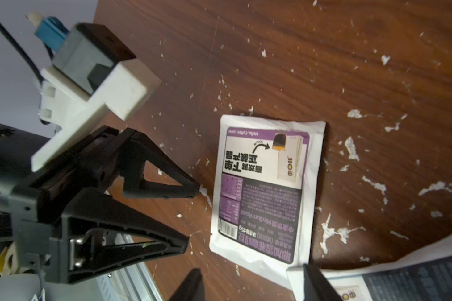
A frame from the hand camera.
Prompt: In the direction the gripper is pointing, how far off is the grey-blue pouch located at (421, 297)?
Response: 0.010 m

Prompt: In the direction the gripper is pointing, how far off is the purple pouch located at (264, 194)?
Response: 0.088 m

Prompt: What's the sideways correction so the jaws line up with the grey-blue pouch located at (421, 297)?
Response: right by 0.100 m

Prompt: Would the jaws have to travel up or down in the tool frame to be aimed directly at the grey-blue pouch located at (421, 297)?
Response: down

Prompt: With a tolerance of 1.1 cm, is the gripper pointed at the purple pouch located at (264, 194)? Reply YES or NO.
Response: NO

